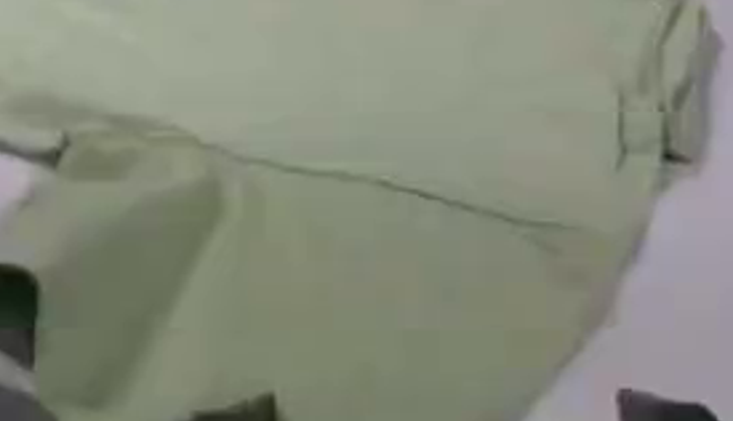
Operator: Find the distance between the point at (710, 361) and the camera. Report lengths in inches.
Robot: 11.0 inches.
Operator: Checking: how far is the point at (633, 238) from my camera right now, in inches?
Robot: 13.2 inches.
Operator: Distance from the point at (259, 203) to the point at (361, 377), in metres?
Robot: 0.091 metres.
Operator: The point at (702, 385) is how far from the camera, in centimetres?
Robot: 27.1 centimetres.
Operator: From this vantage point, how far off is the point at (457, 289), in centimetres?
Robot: 29.4 centimetres.
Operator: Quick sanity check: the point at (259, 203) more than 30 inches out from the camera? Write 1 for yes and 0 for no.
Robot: 0
